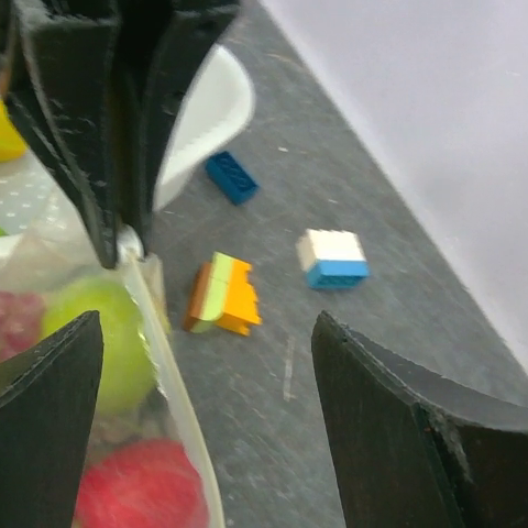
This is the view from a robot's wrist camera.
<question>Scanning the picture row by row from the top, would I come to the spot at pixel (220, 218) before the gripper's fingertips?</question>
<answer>Yes.</answer>
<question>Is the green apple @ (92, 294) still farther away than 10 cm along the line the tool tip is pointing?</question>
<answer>No.</answer>
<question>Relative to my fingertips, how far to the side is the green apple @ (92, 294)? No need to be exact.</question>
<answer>6 cm left.</answer>
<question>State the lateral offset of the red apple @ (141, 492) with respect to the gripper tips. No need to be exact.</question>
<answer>4 cm left.</answer>
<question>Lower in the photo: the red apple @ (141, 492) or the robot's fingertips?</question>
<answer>The red apple @ (141, 492).</answer>
